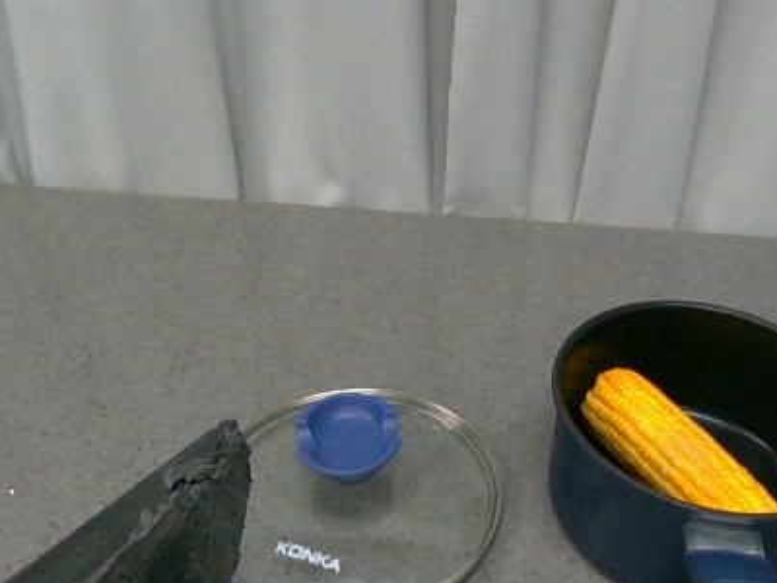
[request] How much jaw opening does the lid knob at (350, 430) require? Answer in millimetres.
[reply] 53mm.
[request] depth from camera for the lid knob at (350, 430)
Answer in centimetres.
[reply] 42.2cm.
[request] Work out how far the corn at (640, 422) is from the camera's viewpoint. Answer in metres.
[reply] 0.431m.
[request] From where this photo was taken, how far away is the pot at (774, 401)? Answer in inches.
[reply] 18.6in.
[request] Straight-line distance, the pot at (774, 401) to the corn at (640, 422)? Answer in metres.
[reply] 0.098m.
